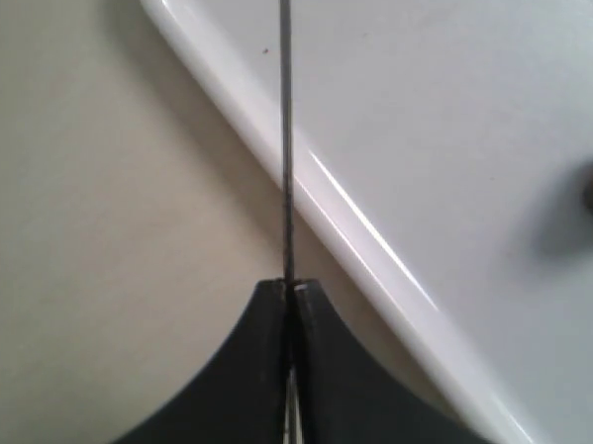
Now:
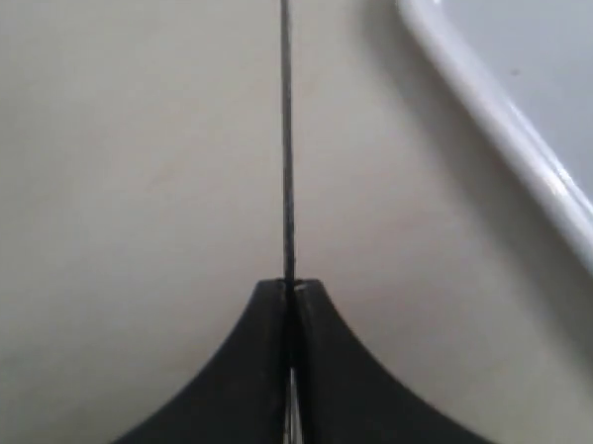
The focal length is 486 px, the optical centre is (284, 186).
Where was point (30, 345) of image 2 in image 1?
out of view
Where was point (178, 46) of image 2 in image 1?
out of view
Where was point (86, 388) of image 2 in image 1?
out of view
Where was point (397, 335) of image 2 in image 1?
[143, 336]
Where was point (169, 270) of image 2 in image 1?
out of view
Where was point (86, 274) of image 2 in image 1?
out of view
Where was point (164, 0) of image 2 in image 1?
out of view
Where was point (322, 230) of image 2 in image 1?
[57, 240]
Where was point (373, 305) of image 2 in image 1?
[117, 309]
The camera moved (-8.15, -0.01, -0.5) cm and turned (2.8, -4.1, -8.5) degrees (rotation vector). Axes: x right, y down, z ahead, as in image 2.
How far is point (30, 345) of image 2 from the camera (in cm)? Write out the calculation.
Match in image 1: out of view, so can't triangulate
Estimated depth ≈ 17.2 cm
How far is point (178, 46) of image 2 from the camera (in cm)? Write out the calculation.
Match in image 1: out of view, so can't triangulate
Estimated depth ≈ 19.4 cm
